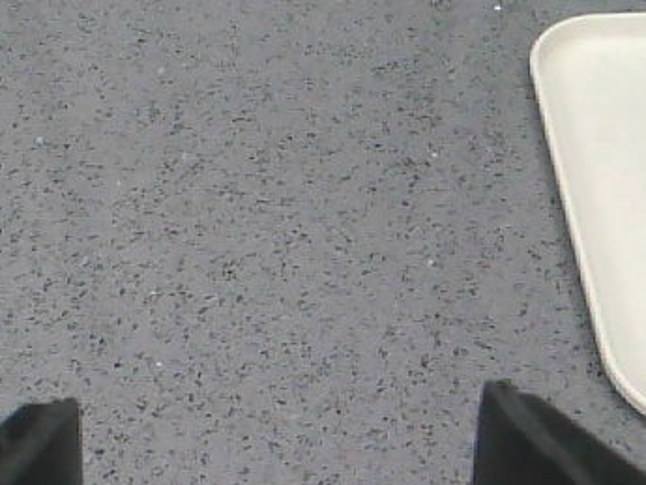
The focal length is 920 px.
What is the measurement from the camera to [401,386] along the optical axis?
335mm

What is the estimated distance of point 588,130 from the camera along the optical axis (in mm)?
412

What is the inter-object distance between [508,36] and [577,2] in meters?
0.04

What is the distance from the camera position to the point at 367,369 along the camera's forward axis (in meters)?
0.34

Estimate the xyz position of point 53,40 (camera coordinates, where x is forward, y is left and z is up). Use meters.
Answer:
(0.459, 0.136, 0.102)

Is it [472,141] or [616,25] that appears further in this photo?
[616,25]

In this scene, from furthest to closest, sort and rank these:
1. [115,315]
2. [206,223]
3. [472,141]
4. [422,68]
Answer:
[422,68] > [472,141] > [206,223] > [115,315]

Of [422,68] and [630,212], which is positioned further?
[422,68]

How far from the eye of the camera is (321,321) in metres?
0.35

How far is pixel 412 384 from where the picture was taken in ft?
1.10

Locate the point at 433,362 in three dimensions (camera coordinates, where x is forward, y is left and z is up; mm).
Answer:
(341, -41, -44)

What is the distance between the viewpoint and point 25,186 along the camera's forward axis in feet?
1.30

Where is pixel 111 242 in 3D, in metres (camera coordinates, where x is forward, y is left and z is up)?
(0.378, 0.088, 0.000)

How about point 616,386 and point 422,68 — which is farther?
point 422,68

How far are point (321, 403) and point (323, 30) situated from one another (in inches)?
8.20

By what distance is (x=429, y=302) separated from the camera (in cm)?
35.8

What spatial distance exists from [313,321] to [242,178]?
0.08 metres

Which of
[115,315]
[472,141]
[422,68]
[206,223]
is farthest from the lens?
[422,68]

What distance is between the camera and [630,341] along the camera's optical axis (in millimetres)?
345

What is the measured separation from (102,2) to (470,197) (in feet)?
0.74

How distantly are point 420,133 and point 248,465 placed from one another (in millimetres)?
174

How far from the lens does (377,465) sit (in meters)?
0.32
